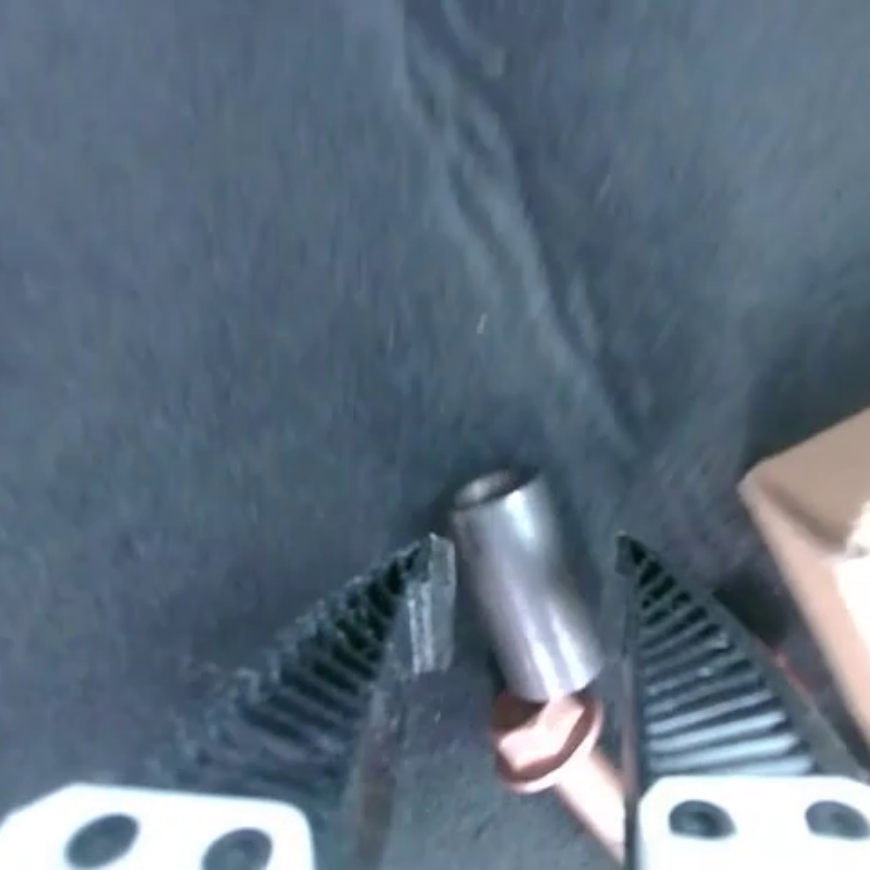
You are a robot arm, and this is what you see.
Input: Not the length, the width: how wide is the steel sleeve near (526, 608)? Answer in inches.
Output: 0.6 in.
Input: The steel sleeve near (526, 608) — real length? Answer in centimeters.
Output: 3.9 cm.
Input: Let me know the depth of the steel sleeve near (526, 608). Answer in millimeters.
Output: 131 mm.
